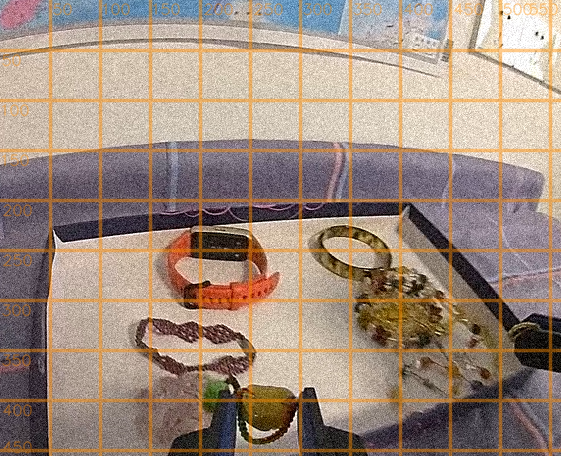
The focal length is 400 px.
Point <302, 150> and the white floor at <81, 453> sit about 32.0cm from each other.
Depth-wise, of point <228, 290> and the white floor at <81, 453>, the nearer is the white floor at <81, 453>.
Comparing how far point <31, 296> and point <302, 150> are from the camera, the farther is point <302, 150>.
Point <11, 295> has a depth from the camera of 21.6cm.
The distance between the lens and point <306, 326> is 24.1cm.
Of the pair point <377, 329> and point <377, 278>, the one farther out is point <377, 278>.
